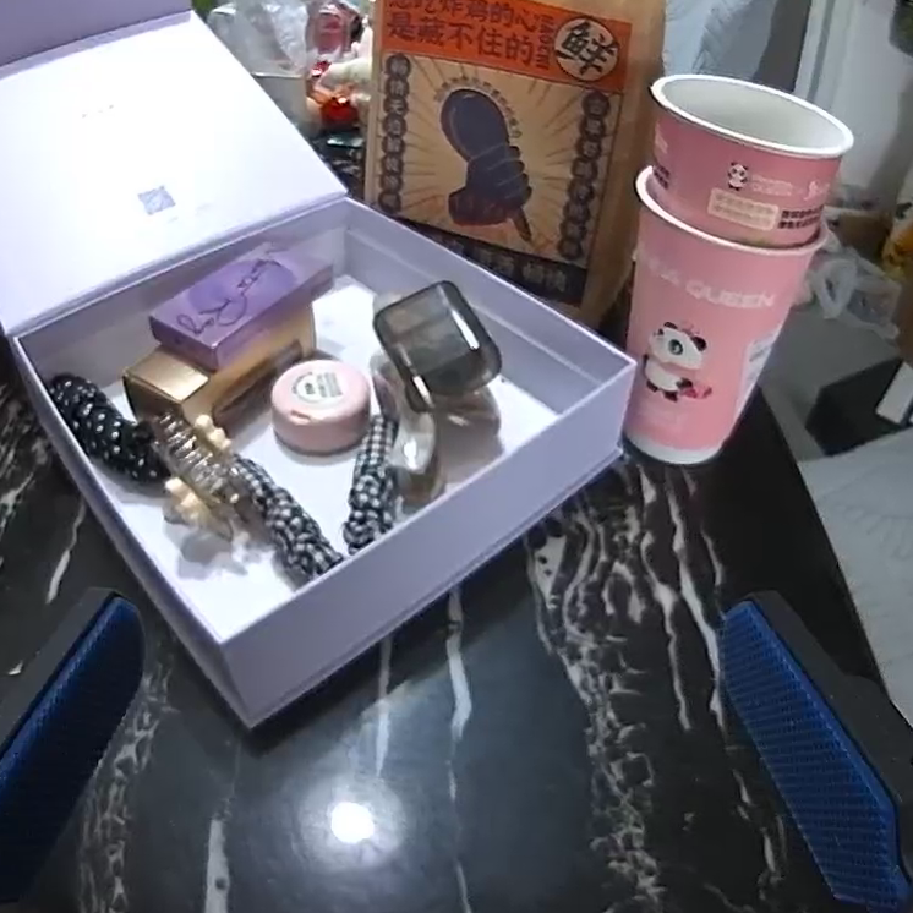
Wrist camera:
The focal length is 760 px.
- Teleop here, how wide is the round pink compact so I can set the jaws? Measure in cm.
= 4.7
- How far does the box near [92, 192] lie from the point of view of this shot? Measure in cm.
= 39.6
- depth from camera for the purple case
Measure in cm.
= 35.9
